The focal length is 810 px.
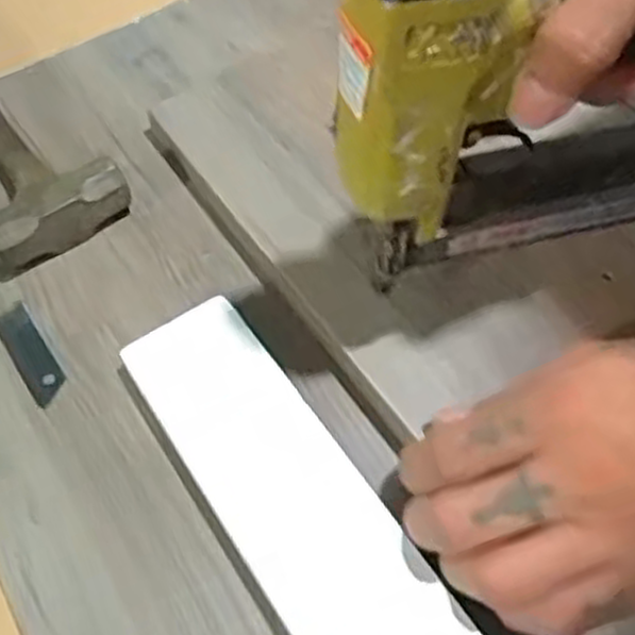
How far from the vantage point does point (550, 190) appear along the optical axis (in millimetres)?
316

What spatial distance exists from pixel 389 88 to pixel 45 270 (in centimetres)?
22.7

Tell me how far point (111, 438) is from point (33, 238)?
0.107m

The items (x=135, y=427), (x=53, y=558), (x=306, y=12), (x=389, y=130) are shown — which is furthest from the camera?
(x=306, y=12)

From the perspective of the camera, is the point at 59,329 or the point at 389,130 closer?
the point at 389,130

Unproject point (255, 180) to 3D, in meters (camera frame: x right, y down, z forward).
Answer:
(-0.031, -0.069, 0.405)

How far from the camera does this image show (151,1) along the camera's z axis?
55.6cm

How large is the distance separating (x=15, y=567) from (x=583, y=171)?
26.7 cm

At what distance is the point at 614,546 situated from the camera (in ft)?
0.896

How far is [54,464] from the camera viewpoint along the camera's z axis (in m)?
0.341

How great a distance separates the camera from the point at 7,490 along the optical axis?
0.335 m

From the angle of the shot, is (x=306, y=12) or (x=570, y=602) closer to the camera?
(x=570, y=602)

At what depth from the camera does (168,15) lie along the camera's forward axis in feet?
1.623

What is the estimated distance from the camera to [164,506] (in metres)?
0.331

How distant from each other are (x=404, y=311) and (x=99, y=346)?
140mm

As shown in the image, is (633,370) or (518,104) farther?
(633,370)

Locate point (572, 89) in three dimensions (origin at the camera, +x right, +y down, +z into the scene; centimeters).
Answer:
(7.7, -6.9, 24.7)

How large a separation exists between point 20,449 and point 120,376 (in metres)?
0.052

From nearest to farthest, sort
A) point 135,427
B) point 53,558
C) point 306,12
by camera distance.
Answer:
1. point 53,558
2. point 135,427
3. point 306,12

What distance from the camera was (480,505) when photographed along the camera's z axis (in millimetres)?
279

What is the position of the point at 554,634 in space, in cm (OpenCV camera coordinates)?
(7.6, 10.2, 28.0)

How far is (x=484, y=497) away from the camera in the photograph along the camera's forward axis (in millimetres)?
280

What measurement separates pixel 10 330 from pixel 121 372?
6.1 centimetres
